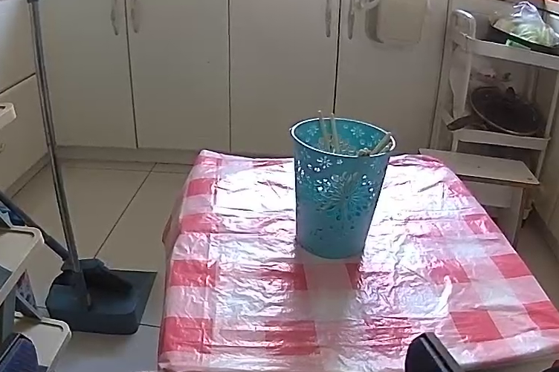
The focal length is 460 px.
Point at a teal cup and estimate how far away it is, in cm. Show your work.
Pixel: (340, 190)
Opposite edges: (293, 175), (378, 201)
Size in pixels = sqrt((378 - 293)^2 + (201 - 175)^2) = 89 px
True size: about 10.7 cm
Depth = focal length * true size / size in pixels = 460 * 10.7 / 89 = 55.3 cm
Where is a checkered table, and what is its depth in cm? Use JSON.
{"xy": [369, 312], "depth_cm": 49.9}
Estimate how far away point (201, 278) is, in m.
0.553
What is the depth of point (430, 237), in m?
0.646
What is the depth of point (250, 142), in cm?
173.4
